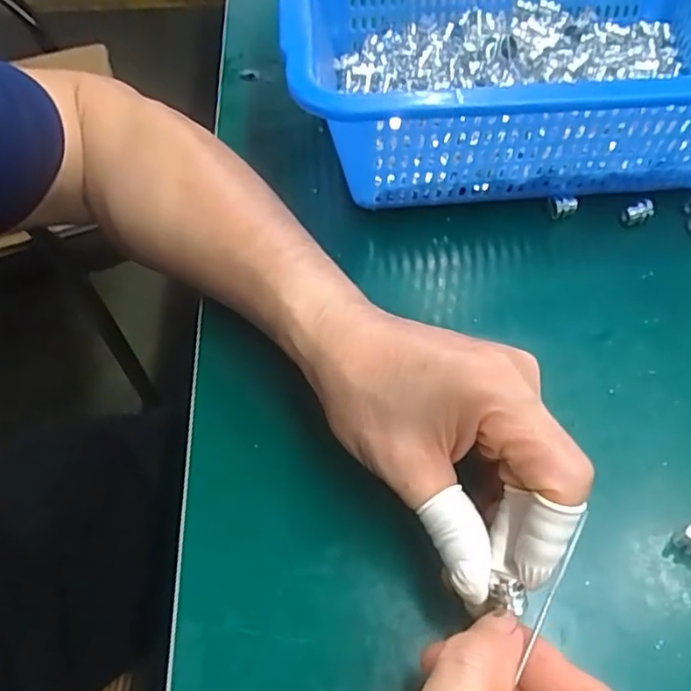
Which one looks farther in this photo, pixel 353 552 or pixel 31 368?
pixel 31 368

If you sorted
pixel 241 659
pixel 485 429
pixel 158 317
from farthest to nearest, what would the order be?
pixel 158 317 → pixel 241 659 → pixel 485 429

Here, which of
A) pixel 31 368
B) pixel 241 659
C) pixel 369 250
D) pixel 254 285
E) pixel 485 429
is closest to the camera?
pixel 485 429

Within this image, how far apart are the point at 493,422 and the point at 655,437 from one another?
0.135 metres

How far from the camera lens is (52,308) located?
0.978 m

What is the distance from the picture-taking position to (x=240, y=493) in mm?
294

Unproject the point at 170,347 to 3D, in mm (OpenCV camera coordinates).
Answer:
(-371, 6, 1376)

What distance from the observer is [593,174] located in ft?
1.266

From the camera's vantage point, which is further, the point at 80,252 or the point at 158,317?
the point at 158,317

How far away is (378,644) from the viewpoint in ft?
0.816

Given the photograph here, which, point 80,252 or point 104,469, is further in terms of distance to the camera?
point 80,252

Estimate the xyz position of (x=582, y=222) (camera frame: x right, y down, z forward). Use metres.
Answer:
(0.150, -0.077, 0.398)

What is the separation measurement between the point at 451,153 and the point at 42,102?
211mm

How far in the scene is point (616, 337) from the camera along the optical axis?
1.137ft

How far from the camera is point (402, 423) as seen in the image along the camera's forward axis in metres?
0.234

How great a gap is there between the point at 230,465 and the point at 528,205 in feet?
0.810

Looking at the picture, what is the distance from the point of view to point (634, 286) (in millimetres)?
365

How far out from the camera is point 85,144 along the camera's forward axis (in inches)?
13.68

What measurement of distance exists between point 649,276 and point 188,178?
26.4 cm

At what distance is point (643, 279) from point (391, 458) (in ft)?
0.727

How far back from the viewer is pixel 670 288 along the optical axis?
1.186 ft

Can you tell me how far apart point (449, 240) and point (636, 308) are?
0.393 ft

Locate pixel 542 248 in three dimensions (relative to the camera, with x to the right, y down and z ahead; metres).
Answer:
(0.123, -0.060, 0.394)
